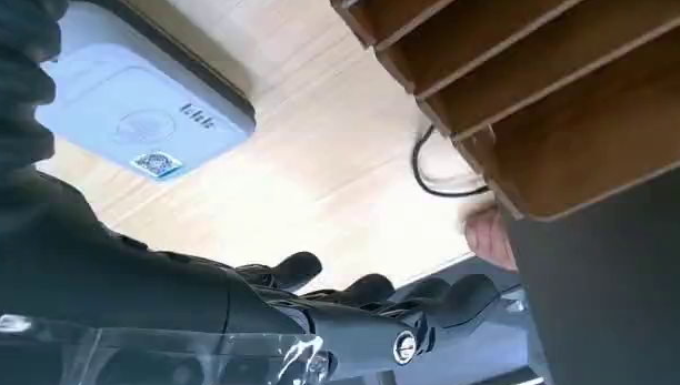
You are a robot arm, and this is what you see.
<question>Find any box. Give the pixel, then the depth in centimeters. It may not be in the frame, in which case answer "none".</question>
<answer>x=573, y=47, 18.4 centimetres</answer>
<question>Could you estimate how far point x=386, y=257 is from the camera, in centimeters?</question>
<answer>60.5 centimetres.</answer>
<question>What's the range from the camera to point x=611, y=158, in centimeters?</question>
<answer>20.9 centimetres.</answer>
